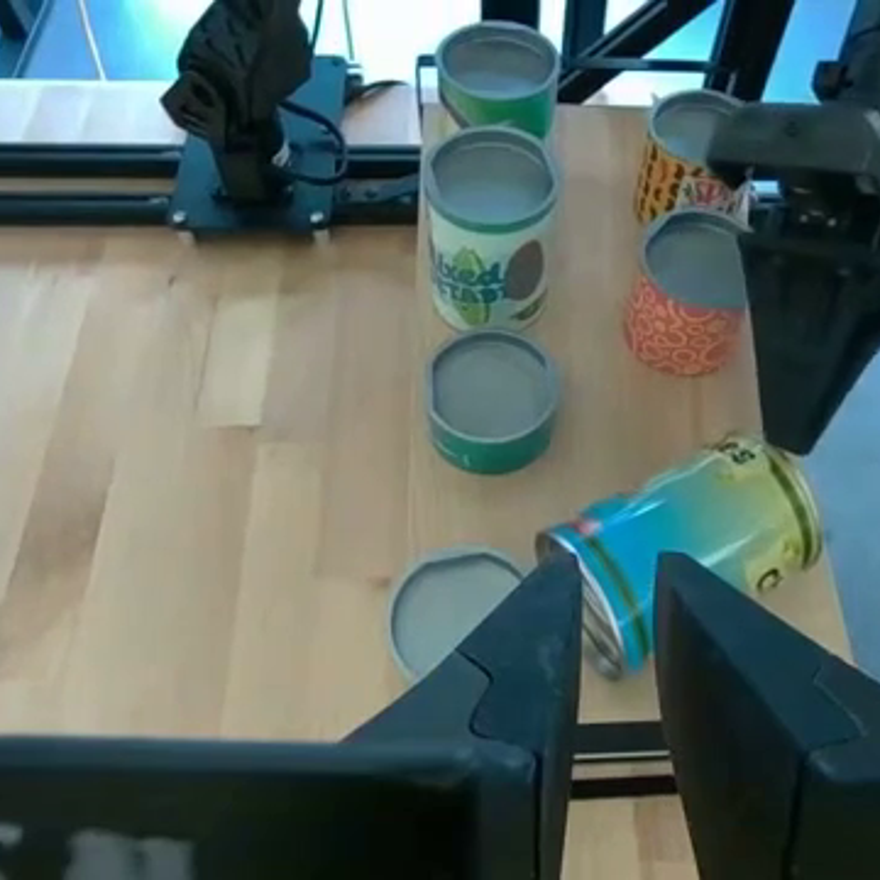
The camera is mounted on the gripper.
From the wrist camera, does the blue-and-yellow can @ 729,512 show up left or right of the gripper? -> right
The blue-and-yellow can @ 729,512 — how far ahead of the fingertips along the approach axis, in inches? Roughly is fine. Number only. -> 8
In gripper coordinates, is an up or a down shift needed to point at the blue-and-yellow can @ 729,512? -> down
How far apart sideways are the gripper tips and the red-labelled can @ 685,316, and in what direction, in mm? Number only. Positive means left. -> -60
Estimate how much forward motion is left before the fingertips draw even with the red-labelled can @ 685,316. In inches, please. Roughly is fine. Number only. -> 11
